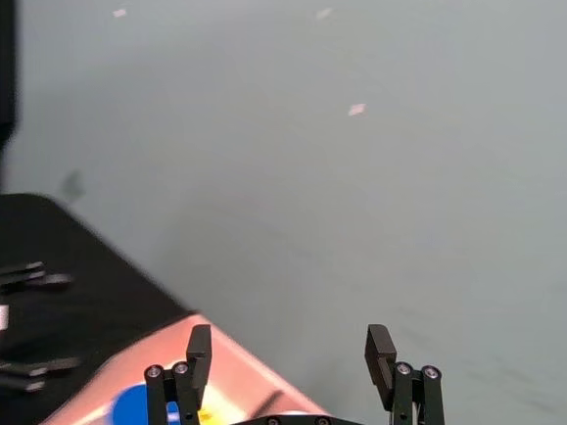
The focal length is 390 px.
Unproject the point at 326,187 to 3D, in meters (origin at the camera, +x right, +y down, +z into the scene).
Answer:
(0.051, -0.029, 0.459)

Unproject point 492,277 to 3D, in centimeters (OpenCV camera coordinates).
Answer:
(20.4, 6.4, 38.0)

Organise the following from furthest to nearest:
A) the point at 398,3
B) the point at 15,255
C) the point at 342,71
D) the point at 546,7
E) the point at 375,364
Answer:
1. the point at 15,255
2. the point at 342,71
3. the point at 398,3
4. the point at 546,7
5. the point at 375,364

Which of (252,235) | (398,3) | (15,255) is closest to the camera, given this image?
(398,3)

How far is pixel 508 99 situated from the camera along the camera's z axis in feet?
1.17

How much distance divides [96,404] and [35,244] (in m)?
0.42

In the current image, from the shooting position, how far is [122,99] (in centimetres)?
62.8

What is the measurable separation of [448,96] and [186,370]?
357 millimetres

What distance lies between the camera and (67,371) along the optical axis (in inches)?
11.47

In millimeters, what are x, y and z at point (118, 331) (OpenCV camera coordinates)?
(-219, 158, 501)

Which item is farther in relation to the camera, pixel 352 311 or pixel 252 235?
pixel 252 235

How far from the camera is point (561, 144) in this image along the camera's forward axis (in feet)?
1.11

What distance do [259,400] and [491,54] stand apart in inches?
14.78

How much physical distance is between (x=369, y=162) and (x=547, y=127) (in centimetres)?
16.3

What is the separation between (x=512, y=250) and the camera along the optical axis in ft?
1.21

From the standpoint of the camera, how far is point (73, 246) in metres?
0.64

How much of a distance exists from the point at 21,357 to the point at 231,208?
301 mm

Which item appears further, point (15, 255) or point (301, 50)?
point (15, 255)

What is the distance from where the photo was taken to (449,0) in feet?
1.21

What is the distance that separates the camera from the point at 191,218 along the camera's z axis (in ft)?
1.90

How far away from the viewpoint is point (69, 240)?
653mm

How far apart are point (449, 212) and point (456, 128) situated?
0.08 m

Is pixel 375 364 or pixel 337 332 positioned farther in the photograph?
pixel 337 332
